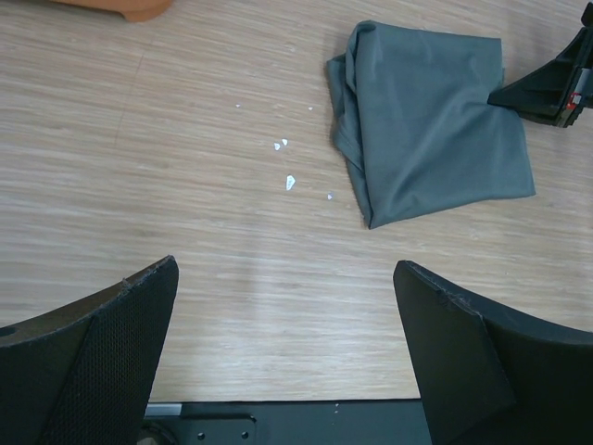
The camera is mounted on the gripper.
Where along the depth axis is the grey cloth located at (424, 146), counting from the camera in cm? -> about 40.2 centimetres
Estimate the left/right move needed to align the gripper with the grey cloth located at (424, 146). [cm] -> right 14.7 centimetres
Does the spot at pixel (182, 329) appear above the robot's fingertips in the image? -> no
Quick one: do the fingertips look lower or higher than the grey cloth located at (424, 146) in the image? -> lower
